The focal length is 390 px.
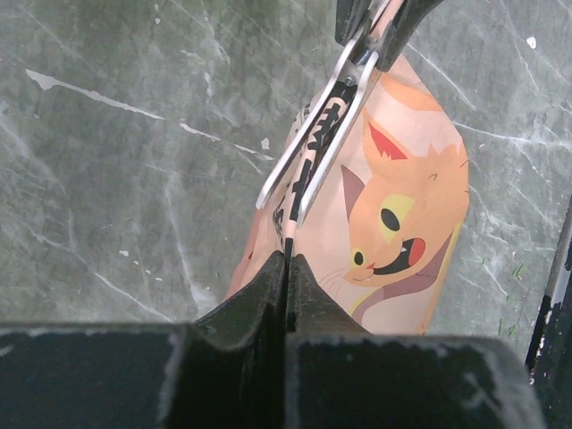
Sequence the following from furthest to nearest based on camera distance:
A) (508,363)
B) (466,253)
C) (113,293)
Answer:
(466,253) > (113,293) > (508,363)

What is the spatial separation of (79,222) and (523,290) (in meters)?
0.346

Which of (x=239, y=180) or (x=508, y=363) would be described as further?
(x=239, y=180)

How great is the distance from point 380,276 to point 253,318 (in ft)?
0.390

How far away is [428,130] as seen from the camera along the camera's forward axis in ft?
0.612

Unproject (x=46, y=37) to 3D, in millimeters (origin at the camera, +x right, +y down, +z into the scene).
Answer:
(-172, -127, 286)

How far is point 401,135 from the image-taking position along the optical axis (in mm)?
181

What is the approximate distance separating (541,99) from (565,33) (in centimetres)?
6.5

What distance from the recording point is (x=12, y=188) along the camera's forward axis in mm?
278

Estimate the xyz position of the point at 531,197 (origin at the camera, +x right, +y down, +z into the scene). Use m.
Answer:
(0.204, -0.014, 0.308)

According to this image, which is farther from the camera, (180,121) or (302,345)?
(180,121)

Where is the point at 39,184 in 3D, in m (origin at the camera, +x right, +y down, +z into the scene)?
(-0.173, -0.021, 0.280)

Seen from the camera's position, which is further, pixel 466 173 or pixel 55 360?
pixel 466 173

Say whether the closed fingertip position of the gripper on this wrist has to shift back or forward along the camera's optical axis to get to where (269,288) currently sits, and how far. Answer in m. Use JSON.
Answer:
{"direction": "back", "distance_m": 0.041}

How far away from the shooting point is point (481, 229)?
0.995 ft

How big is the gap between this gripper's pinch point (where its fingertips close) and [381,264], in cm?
6.2

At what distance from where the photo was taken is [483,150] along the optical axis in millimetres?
307

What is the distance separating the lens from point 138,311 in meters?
0.280

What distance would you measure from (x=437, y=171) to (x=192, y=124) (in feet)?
0.597

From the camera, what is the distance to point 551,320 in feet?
0.993

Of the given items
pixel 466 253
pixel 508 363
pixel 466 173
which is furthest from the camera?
pixel 466 253

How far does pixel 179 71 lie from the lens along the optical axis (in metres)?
0.292

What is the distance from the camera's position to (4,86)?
0.924 ft

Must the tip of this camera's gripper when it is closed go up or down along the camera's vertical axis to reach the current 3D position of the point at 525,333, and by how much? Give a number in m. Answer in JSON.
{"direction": "down", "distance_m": 0.079}

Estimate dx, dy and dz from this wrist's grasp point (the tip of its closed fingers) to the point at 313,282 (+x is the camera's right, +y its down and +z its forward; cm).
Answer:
(0.6, 0.2, -3.6)

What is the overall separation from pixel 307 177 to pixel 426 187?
81 mm
